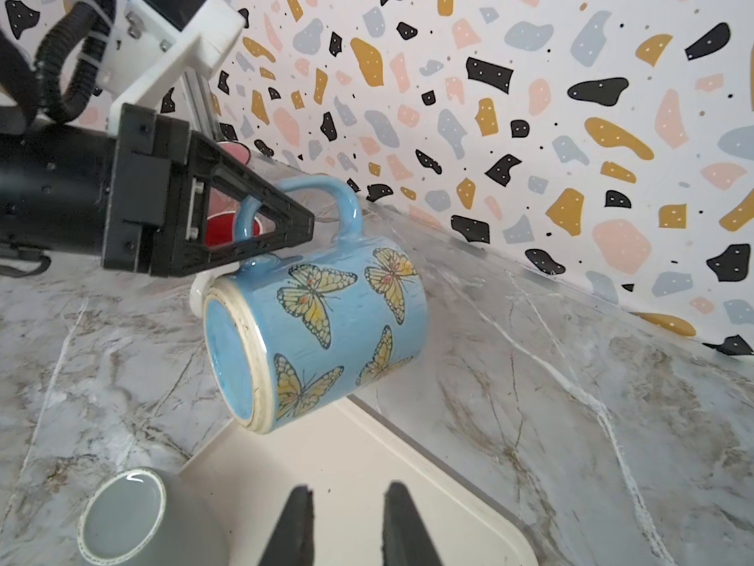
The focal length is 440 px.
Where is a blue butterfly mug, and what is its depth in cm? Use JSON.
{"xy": [316, 324], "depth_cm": 22.2}
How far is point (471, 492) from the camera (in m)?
0.35
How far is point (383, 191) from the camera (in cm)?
66.5
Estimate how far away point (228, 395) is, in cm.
24.7
